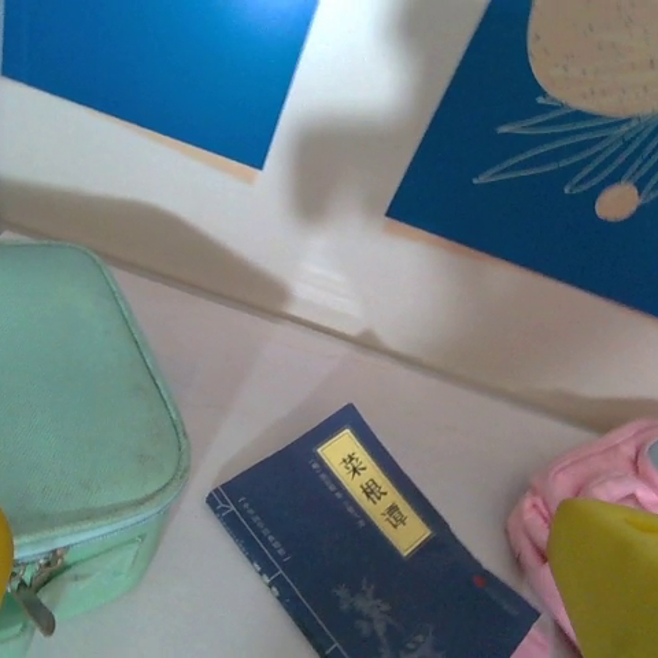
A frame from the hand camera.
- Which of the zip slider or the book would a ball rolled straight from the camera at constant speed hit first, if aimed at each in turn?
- the zip slider
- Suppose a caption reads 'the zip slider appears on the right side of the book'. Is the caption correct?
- no
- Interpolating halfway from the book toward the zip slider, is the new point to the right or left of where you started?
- left
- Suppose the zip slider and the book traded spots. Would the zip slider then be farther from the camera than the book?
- yes
